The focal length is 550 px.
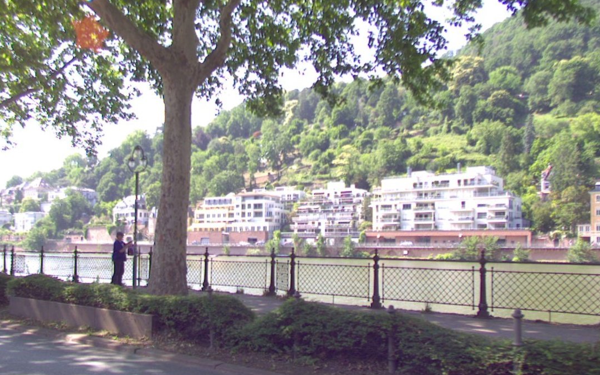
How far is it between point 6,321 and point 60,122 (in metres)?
17.6

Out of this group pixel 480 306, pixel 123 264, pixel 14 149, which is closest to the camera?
pixel 480 306

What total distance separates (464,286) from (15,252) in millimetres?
17903

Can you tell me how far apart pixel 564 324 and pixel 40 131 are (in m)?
25.7

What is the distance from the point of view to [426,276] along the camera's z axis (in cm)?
1173

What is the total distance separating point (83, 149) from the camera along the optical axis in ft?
87.2

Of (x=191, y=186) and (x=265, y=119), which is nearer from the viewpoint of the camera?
(x=191, y=186)

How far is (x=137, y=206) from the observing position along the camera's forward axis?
556 inches

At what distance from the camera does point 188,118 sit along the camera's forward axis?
37.3 feet

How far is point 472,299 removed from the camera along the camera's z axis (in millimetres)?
11374

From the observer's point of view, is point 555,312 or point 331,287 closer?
point 555,312

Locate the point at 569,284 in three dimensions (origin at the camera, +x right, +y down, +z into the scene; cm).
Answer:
(475, 171, 1036)

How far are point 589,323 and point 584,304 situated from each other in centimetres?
38

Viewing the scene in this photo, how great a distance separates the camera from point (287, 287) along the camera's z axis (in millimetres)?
13811

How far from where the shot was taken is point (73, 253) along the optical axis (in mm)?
19167

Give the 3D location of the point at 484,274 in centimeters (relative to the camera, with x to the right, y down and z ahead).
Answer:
(355, 166, 1120)

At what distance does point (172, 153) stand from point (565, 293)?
7796mm

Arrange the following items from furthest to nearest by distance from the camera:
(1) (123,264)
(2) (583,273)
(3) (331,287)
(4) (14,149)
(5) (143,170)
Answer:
(4) (14,149) > (1) (123,264) > (5) (143,170) > (3) (331,287) > (2) (583,273)

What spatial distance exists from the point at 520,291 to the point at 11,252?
19.2 metres

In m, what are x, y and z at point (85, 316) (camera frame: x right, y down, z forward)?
(-3.67, 2.14, 9.00)

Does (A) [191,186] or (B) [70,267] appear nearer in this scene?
(A) [191,186]

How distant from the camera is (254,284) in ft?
49.7

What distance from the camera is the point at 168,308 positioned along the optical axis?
787cm
